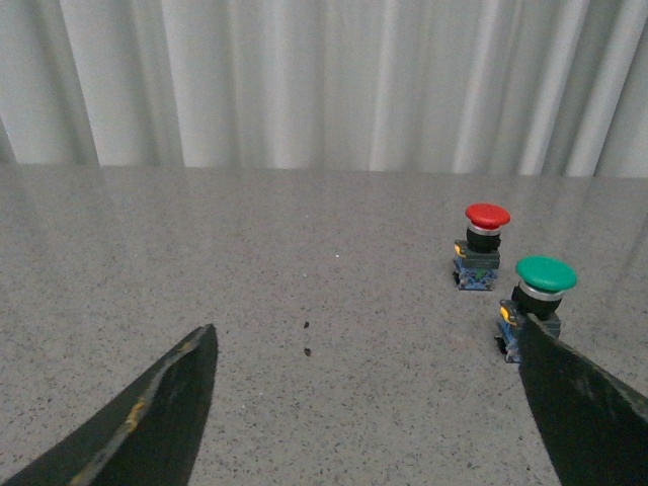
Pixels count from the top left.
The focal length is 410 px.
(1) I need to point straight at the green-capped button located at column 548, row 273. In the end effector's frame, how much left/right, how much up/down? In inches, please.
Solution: 5.7 inches to the right and 3.2 inches down
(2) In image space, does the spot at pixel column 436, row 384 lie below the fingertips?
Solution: yes
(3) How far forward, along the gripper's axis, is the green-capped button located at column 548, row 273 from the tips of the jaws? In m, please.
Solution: approximately 0.150 metres
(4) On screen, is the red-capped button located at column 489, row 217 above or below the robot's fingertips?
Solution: above
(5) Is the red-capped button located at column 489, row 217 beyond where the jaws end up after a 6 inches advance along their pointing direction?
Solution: yes
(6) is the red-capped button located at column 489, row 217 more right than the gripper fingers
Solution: yes
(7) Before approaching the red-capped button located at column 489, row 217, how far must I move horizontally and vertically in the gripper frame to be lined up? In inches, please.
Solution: 5.3 inches to the right and 3.2 inches down
